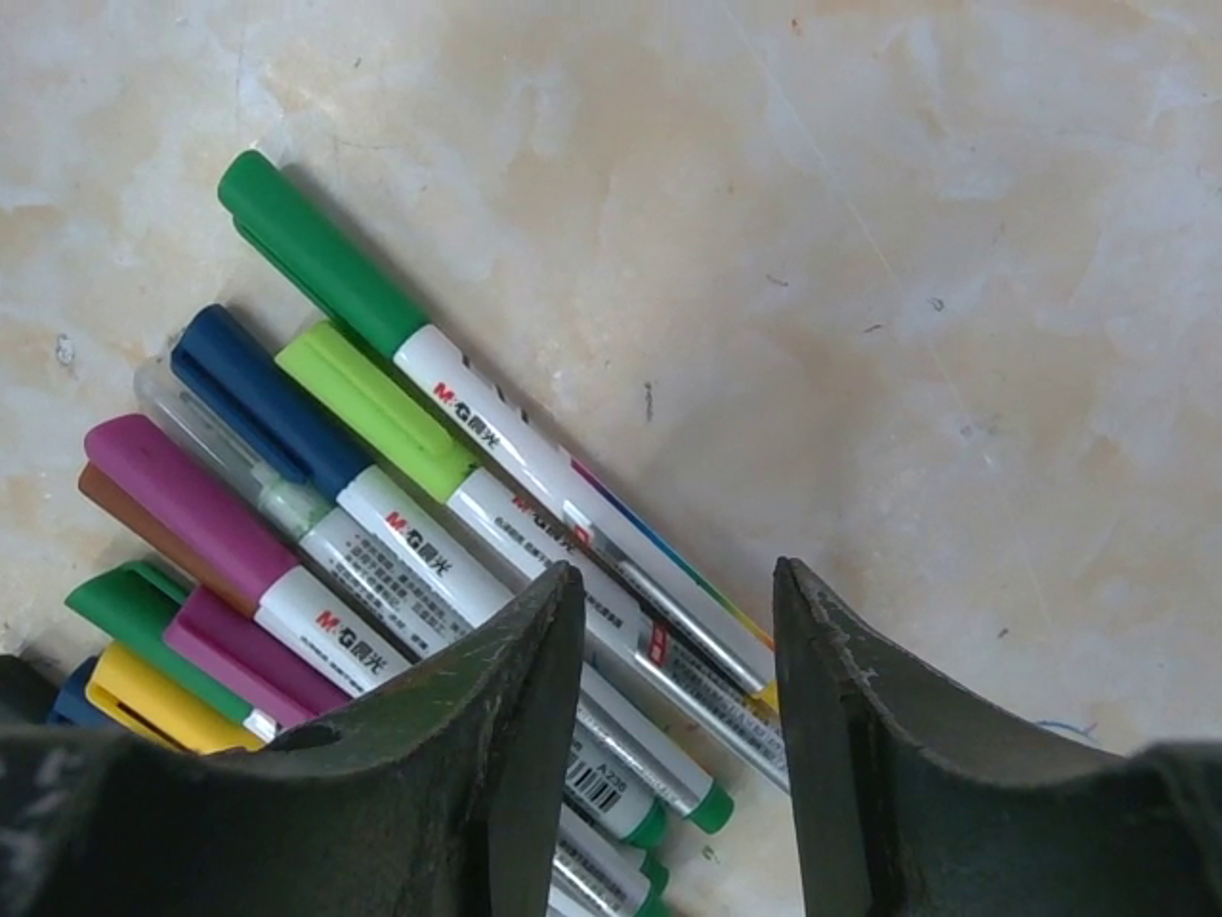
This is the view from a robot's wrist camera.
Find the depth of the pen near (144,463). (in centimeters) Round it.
Roughly 15 centimeters from the viewpoint.
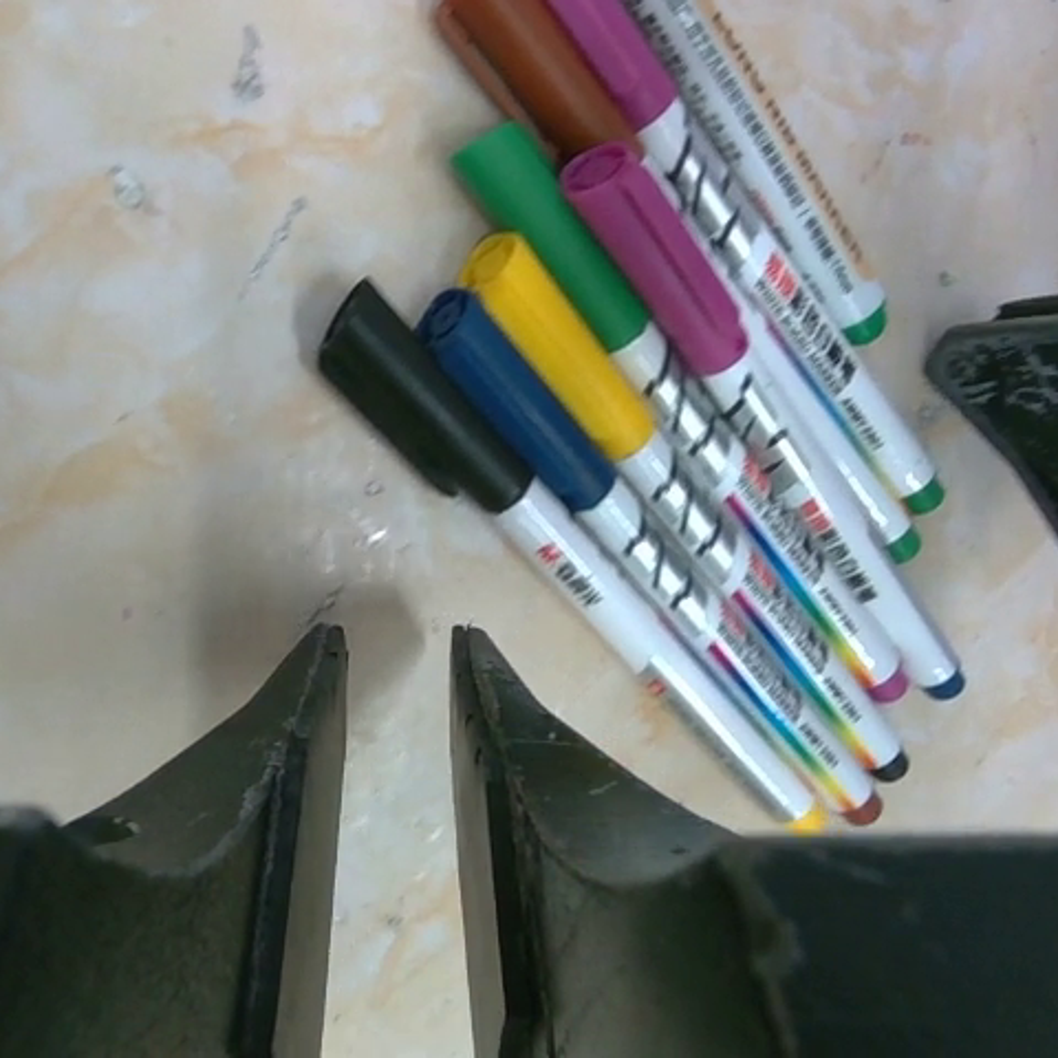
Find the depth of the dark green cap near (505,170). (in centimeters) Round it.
Roughly 14 centimeters from the viewpoint.
